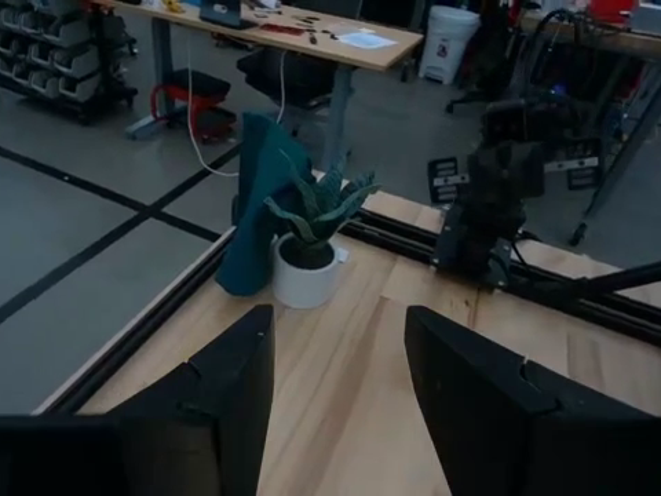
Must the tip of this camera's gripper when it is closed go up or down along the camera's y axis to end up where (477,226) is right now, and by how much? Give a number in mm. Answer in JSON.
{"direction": "up", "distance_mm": 54}

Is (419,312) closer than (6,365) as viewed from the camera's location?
Yes

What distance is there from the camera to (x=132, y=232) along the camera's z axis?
7.386 feet

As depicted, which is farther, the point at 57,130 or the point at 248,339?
the point at 57,130

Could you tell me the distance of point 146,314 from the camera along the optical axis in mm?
602

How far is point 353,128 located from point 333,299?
312.1 cm

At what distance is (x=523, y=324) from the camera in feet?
2.376

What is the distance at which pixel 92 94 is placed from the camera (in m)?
3.172

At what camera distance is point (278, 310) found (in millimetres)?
666

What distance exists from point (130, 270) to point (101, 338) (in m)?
0.409

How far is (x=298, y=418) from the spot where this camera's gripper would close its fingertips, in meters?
0.463

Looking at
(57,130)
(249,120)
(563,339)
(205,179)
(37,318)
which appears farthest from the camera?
(57,130)

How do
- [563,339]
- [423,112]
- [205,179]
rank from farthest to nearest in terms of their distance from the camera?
[423,112] → [205,179] → [563,339]

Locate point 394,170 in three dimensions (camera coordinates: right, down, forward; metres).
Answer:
(0.440, -0.542, 3.151)

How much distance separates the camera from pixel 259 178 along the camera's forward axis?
58.2 centimetres

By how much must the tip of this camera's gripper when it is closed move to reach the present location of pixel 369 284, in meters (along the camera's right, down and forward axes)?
(0.061, 0.041, 0.638)

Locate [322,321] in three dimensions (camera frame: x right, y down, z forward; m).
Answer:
(-0.013, 0.109, 0.662)

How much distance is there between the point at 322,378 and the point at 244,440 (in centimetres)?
52.8

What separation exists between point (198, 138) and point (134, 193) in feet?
2.676

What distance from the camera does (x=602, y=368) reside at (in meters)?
0.674

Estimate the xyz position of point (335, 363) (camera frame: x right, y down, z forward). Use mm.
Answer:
(5, 156, 605)

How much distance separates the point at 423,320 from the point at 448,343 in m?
0.013

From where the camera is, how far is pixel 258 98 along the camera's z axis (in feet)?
12.042

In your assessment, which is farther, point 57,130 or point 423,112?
point 423,112

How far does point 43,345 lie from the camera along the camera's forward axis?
1636 mm

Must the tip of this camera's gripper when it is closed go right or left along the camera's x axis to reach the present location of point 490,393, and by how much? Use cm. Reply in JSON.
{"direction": "right", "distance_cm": 2.2}

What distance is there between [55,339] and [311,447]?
1.576 meters
